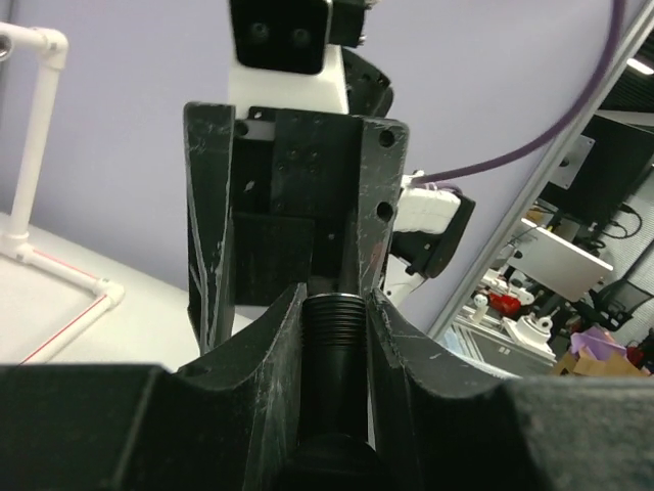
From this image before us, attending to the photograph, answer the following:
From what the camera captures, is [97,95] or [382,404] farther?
[97,95]

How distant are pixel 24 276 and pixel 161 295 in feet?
0.747

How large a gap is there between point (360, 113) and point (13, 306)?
65.2cm

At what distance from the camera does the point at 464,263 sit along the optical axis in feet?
2.798

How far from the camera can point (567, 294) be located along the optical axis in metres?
1.069

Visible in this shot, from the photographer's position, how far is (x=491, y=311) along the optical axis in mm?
1417

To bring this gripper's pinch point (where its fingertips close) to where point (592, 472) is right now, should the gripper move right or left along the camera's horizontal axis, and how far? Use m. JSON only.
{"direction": "right", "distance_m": 0.018}

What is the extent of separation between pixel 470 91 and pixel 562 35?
174 mm

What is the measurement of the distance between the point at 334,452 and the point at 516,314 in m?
1.487

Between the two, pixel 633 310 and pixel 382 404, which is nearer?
pixel 382 404

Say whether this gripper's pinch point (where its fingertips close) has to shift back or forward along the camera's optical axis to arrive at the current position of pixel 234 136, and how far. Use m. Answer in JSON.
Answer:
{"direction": "forward", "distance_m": 0.038}

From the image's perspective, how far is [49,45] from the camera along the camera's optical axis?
542 millimetres

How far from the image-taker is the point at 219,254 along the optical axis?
15.8 cm

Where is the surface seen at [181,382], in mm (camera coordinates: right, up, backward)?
(-16, -14, -41)

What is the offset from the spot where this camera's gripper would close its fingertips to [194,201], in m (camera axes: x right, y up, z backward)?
(-0.057, 0.038, -0.014)

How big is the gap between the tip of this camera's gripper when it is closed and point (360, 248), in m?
0.027

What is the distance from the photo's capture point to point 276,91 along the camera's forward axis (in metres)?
0.192

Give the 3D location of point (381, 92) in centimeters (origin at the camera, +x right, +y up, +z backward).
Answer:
(3.2, 9.8, -25.5)

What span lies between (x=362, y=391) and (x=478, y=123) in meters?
0.734

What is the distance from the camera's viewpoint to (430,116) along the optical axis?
2.438 feet

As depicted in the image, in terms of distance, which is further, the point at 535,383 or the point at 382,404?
the point at 382,404

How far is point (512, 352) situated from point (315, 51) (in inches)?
53.47

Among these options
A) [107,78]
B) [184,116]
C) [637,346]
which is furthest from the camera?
[637,346]

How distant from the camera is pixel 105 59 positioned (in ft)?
2.421

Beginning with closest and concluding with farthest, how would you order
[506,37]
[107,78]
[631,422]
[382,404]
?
[631,422] < [382,404] < [506,37] < [107,78]

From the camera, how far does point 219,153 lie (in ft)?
0.548

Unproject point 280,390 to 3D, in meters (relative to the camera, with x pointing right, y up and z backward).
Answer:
(-0.011, -0.030, -0.083)
